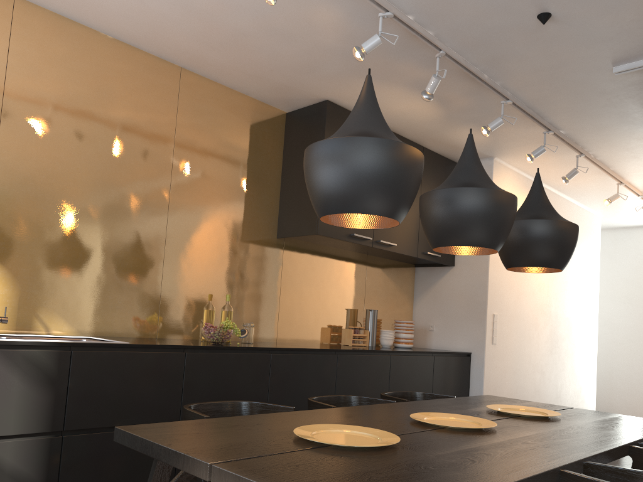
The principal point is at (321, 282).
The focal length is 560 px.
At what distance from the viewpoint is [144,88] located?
3.70 metres

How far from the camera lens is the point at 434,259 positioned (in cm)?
532

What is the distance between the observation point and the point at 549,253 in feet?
8.91

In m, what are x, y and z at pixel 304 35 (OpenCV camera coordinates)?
(-0.10, -1.50, 3.36)

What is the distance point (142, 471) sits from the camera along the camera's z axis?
2.92 m

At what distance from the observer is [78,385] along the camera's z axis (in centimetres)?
269

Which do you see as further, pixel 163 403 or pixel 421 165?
pixel 163 403

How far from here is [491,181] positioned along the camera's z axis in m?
2.32

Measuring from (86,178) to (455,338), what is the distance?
12.0 ft

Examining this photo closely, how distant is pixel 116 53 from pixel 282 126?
1426mm

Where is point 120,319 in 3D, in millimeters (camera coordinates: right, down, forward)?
(-1294, 238, 3570)

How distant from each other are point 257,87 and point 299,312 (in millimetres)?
1821

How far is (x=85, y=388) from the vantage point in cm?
271

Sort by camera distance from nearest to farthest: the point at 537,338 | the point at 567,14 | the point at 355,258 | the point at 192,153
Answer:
the point at 567,14
the point at 192,153
the point at 355,258
the point at 537,338

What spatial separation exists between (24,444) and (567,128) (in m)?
4.40

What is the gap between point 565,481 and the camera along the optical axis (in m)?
1.65

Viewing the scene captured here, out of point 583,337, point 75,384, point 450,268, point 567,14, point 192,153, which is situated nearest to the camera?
point 75,384

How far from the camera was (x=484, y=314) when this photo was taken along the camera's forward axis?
17.4 feet

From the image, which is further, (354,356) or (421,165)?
(354,356)

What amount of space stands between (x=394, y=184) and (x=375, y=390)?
2820mm

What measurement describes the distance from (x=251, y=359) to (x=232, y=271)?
3.19 ft

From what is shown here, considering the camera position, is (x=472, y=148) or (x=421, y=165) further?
(x=472, y=148)

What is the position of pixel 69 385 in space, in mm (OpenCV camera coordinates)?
(-1205, 489, 2654)
